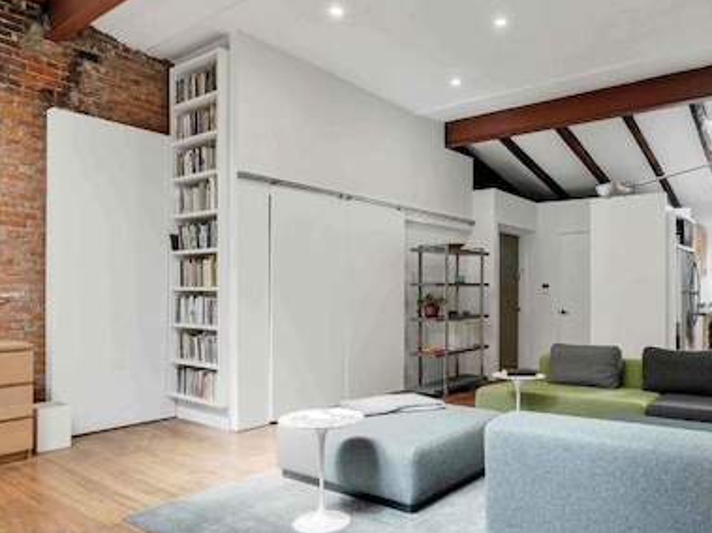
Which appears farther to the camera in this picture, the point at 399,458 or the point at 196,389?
the point at 196,389

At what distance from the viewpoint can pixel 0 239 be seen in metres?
5.02

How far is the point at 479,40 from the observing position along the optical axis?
5011mm

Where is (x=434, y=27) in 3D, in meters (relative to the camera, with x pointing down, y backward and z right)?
(-2.05, -4.87, 0.71)

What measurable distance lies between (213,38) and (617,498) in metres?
5.04

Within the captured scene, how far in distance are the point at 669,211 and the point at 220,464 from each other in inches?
218

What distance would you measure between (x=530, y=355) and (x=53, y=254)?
6.34m

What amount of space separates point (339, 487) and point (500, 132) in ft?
16.5

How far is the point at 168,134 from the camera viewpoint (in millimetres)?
5966

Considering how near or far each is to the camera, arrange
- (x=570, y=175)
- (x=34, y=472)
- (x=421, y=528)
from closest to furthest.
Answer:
(x=421, y=528) → (x=34, y=472) → (x=570, y=175)

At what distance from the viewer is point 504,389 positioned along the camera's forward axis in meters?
4.50

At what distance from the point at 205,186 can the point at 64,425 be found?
7.53ft

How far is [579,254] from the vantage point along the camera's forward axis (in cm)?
809

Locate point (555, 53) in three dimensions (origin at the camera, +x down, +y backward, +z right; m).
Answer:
(-2.00, -5.14, 1.89)

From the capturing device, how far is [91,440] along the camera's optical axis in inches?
194

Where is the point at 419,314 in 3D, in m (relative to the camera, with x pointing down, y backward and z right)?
(0.58, -6.70, 0.80)

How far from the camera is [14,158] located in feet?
16.9

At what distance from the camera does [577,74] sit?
5.53m

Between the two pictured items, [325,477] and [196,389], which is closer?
[325,477]

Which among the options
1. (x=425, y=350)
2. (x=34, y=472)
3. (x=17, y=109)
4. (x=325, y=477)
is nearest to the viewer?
(x=325, y=477)

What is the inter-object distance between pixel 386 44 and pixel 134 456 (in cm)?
402

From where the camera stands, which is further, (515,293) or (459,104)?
(515,293)

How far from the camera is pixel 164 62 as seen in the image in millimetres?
5981
